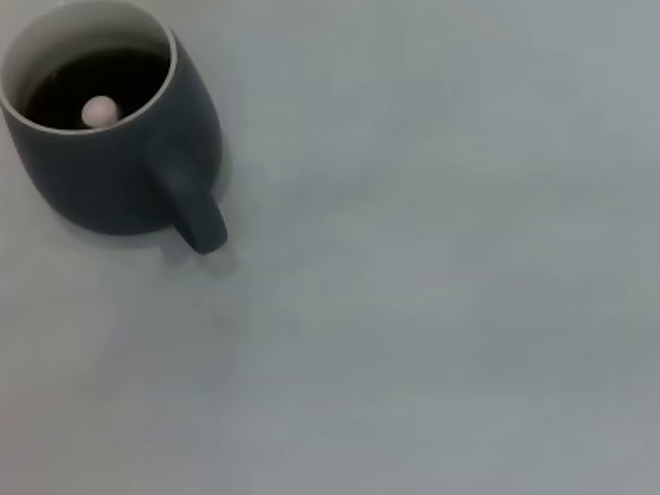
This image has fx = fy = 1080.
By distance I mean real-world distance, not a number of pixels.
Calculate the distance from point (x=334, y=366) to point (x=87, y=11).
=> 21 centimeters.
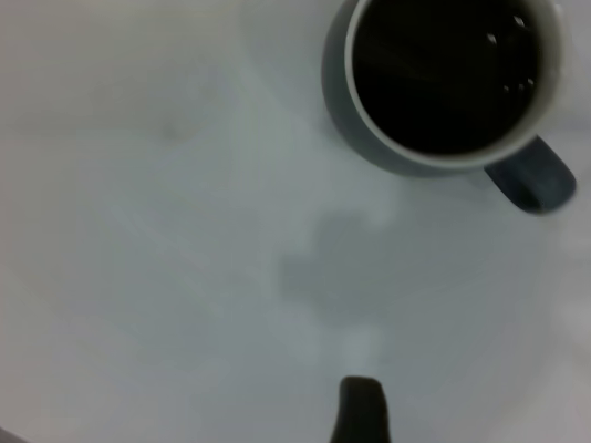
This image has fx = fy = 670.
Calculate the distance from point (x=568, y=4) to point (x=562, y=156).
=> 8 centimeters.
